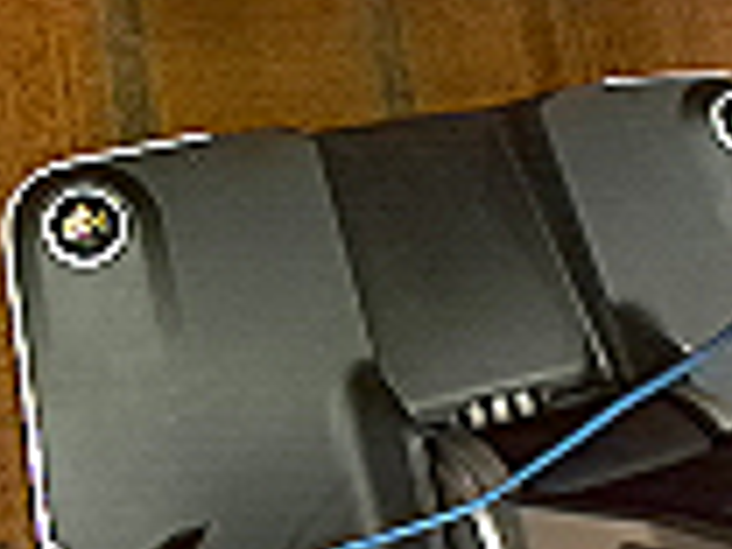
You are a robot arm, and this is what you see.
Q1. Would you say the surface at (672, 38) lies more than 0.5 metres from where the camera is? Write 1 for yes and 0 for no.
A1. 1

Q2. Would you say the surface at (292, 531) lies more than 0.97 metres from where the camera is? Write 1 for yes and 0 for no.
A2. 0

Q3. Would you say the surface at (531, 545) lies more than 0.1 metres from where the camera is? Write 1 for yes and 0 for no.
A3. 1

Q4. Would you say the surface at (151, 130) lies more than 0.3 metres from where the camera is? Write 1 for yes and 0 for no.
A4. 1

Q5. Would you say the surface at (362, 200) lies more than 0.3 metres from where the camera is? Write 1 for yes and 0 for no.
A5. 1

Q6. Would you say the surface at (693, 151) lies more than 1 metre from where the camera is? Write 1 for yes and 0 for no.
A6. 0

